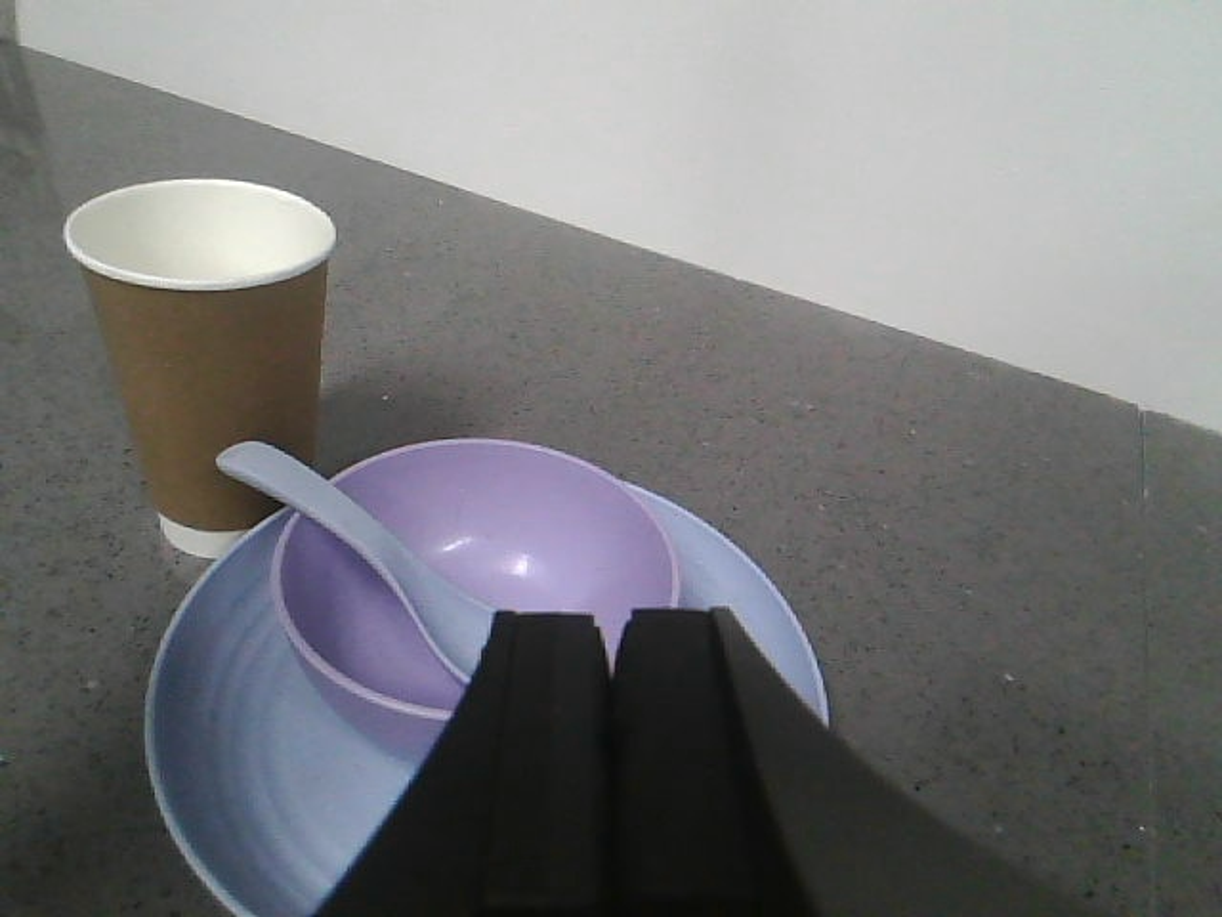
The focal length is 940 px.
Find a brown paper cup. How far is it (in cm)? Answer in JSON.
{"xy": [218, 314], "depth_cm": 31.1}
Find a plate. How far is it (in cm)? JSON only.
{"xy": [273, 791], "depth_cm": 29.4}
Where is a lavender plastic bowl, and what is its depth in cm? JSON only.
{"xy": [524, 524], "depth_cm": 37.5}
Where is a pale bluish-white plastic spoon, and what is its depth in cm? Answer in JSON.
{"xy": [451, 619], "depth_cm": 34.2}
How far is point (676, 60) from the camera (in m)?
0.634
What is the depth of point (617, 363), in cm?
55.4
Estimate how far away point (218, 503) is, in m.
0.365
